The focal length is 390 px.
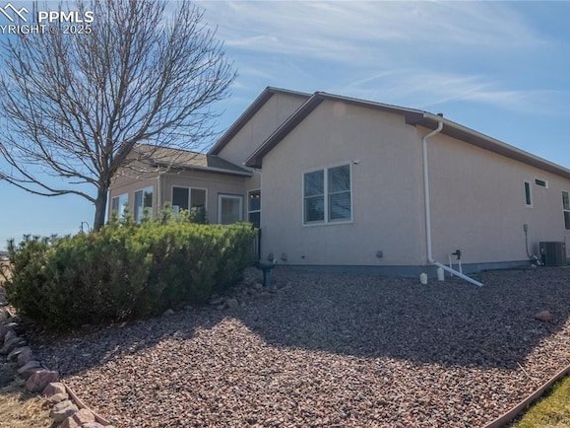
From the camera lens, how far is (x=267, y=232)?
11.7 metres

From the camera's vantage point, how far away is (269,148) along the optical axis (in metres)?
11.8

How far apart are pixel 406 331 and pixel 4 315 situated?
610cm

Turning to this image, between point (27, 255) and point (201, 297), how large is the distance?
2505 millimetres

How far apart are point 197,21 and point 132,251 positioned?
512 centimetres

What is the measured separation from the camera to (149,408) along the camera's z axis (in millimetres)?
3214

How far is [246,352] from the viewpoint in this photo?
427 cm

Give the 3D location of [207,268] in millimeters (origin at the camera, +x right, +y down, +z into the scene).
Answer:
(-1232, 865, 6208)

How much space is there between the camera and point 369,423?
2.85m

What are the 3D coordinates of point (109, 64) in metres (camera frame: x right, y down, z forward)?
(-3.22, -2.74, 7.21)

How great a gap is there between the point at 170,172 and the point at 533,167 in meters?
11.5

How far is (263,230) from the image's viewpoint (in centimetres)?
1187

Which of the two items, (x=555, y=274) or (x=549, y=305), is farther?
(x=555, y=274)

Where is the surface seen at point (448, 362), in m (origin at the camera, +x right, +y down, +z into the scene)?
(1.61, 1.46, 3.87)

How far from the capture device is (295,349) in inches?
171

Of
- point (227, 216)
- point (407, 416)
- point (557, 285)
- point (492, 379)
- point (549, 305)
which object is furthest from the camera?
point (227, 216)

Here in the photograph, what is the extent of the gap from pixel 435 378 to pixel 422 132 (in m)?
6.06

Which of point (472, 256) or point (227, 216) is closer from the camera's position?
point (472, 256)

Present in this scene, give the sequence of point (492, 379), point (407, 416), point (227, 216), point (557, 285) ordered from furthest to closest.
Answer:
point (227, 216)
point (557, 285)
point (492, 379)
point (407, 416)

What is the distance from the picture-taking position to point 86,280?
506 cm

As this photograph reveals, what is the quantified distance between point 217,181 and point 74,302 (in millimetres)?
9738

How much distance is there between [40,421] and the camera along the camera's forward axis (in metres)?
3.26

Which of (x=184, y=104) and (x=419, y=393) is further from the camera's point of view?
(x=184, y=104)
